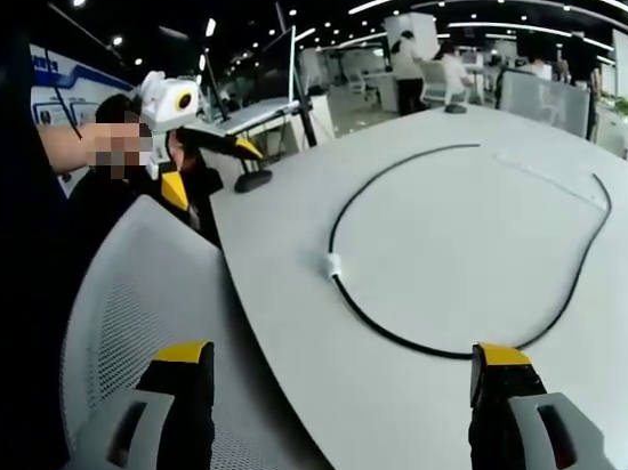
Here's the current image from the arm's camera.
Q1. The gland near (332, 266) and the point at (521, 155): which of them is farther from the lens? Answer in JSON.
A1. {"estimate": "point at (521, 155)"}

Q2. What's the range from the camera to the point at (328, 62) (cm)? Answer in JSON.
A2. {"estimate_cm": 444.8}

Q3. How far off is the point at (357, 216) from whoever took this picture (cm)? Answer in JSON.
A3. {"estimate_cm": 37.3}

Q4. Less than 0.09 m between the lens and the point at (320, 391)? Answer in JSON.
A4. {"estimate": false}

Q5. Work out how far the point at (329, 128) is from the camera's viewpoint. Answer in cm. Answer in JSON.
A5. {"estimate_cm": 206.9}

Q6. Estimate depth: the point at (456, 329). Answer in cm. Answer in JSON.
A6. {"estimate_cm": 19.1}

